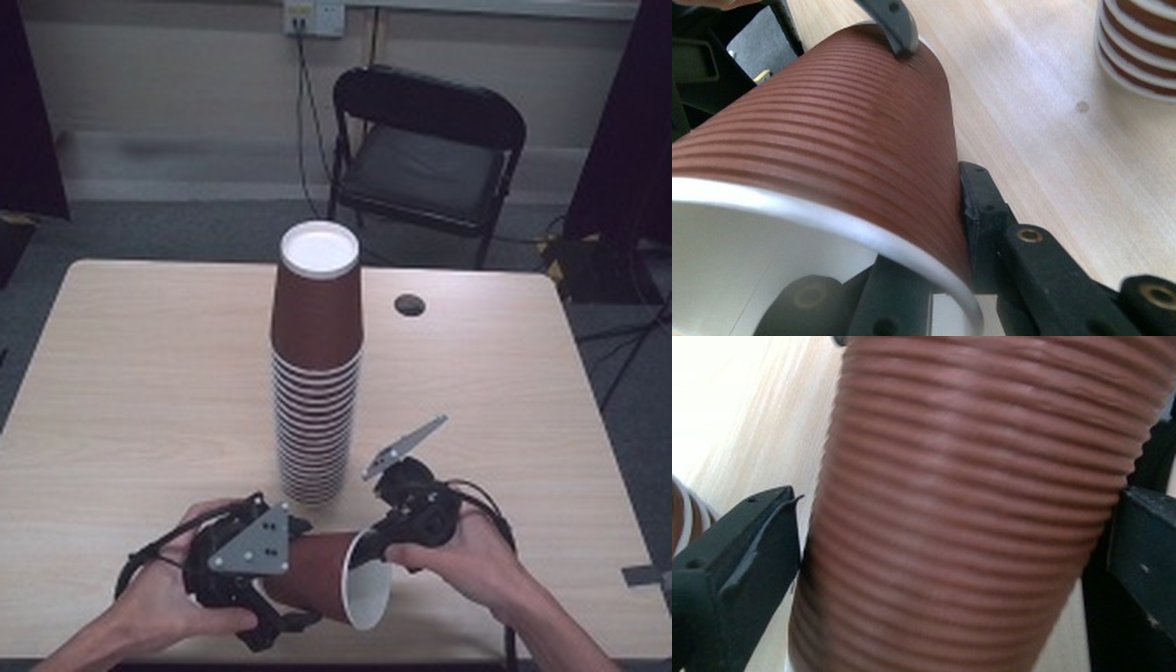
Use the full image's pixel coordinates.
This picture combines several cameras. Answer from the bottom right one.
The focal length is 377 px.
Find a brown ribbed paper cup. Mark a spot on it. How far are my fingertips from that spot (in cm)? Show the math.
Where the fingertips would meet: at (948, 504), depth ≈ 11.4 cm
Brown ribbed paper cup: at (982, 487), depth ≈ 6.5 cm
Forward = object depth - fingertip depth = 6.5 - 11.4 = -4.9 cm
Right of the fingertips ≈ 0.2 cm
Down from the fingertips ≈ -0.6 cm
Distance = sqrt(forward^2 + right^2 + down^2) = sqrt((-4.9)^2 + 0.2^2 + (-0.6)^2) = 4.9 cm
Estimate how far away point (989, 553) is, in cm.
7.7
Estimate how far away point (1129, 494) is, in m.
0.08
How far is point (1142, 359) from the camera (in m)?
0.07
